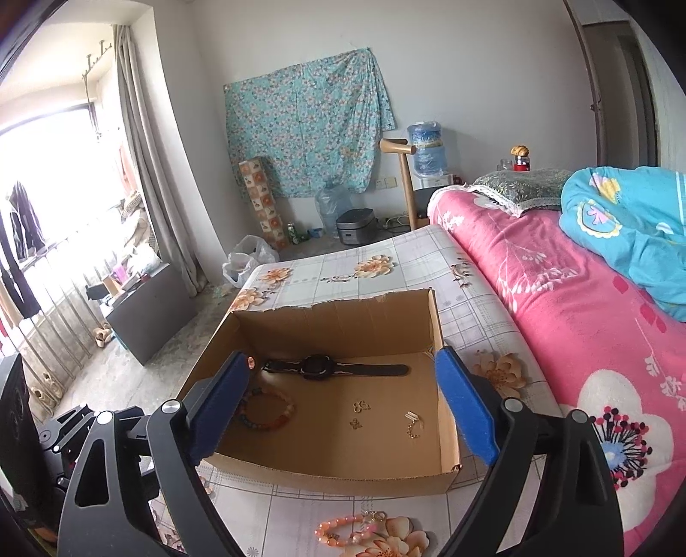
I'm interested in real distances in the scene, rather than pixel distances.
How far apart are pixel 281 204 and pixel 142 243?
117.9 cm

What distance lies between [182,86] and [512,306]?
220.2cm

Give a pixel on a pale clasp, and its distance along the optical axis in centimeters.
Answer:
(413, 420), 27.9 centimeters

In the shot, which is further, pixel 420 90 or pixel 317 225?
pixel 317 225

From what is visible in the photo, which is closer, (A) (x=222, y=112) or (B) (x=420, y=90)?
(B) (x=420, y=90)

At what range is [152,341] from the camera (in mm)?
1300

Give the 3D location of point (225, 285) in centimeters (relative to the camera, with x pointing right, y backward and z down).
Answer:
(-84.5, -182.1, 1.5)

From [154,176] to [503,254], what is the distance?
77.42 inches

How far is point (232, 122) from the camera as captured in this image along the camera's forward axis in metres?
1.737

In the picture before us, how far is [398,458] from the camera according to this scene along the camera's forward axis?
0.243 metres

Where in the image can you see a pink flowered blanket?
(579, 326)

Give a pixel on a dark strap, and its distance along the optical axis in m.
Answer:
[320,367], 0.376 m

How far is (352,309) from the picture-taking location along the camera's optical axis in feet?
1.128

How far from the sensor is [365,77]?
1.508 meters

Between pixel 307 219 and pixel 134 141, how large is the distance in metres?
1.554

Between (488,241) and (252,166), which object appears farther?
(252,166)

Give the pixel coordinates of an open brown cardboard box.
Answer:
(326,474)

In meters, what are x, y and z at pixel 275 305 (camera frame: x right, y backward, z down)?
(-0.146, -0.587, 0.049)

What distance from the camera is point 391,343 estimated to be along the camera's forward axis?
366 millimetres

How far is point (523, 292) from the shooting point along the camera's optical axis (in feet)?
1.198

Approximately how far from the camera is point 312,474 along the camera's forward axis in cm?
24.8
